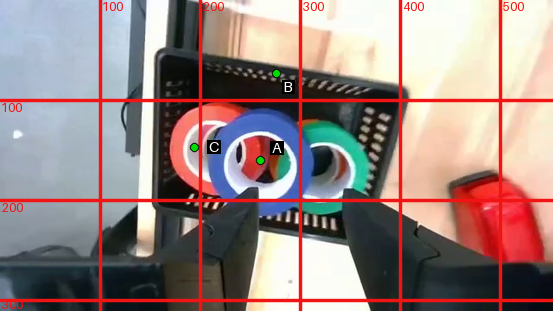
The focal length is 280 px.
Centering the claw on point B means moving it 11 millimetres left and 46 millimetres up.
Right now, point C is 106 millimetres from the gripper tips.
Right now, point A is 83 millimetres from the gripper tips.
